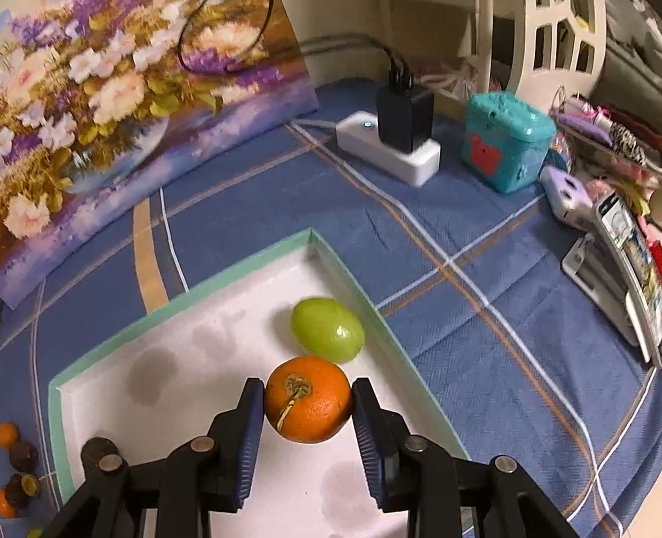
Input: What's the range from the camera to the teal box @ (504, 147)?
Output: The range from the camera to the teal box @ (504, 147) is 0.241 m.
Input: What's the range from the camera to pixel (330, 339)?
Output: The range from the camera to pixel (330, 339) is 0.181 m.
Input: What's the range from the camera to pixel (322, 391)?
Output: The range from the camera to pixel (322, 391) is 0.105 m.
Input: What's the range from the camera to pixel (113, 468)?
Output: The range from the camera to pixel (113, 468) is 0.050 m.
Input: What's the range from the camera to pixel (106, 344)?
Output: The range from the camera to pixel (106, 344) is 0.203 m.
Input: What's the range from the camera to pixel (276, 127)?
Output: The range from the camera to pixel (276, 127) is 0.398 m.
